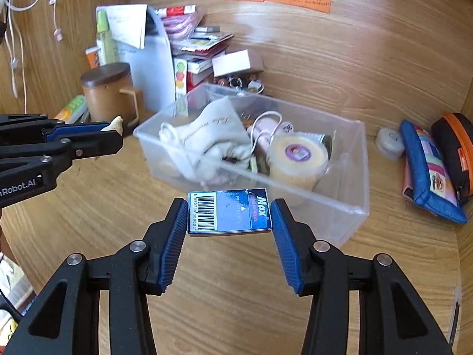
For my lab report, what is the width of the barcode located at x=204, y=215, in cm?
1.3 cm
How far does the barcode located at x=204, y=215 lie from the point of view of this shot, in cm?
12.0 cm
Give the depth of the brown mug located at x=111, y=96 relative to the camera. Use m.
0.298 m
